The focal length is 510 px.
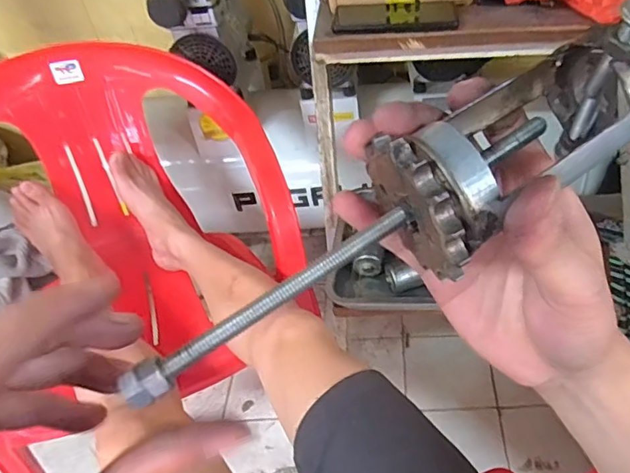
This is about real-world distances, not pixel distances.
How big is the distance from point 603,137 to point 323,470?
45.8 centimetres

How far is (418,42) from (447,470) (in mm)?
495

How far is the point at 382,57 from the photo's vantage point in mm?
662

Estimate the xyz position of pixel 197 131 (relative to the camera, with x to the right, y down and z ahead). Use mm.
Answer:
(-230, -217, 1125)

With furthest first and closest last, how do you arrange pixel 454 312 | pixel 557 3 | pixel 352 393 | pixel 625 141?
pixel 557 3
pixel 352 393
pixel 454 312
pixel 625 141

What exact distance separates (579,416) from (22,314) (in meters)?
0.245

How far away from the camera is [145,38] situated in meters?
1.316

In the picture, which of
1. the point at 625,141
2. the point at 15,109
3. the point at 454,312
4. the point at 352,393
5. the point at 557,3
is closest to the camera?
the point at 625,141

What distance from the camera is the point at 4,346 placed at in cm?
15.0

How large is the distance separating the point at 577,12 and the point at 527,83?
1.692 ft

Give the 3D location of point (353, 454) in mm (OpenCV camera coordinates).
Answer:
(42, 218, 514)

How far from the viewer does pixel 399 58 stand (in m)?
0.661

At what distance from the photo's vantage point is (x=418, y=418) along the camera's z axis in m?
0.542

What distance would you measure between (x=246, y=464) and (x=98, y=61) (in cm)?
77.1

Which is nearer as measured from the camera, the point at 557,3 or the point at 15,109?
the point at 557,3

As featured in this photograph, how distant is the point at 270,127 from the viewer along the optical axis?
113.0cm

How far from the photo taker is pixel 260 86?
1.271m

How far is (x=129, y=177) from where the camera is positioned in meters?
0.927

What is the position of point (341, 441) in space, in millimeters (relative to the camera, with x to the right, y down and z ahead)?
(31, 211, 530)

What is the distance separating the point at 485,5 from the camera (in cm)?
65.4

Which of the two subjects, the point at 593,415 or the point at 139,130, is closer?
the point at 593,415

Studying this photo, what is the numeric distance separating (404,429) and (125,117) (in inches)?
27.91
